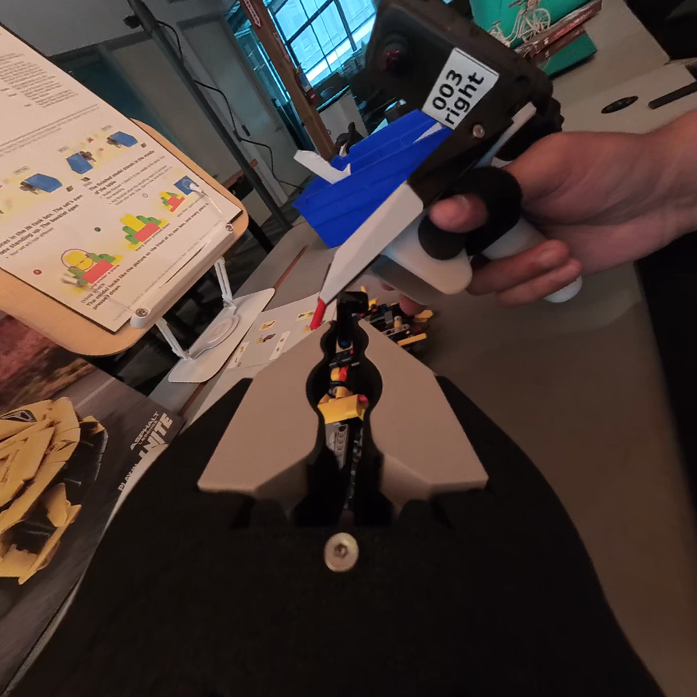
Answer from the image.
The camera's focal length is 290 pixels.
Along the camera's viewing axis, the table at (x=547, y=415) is 18 centimetres out.
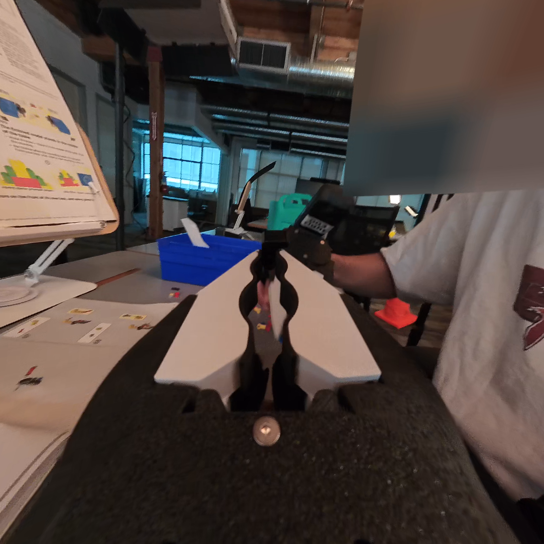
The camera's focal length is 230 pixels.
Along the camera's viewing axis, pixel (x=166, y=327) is 8 centimetres out.
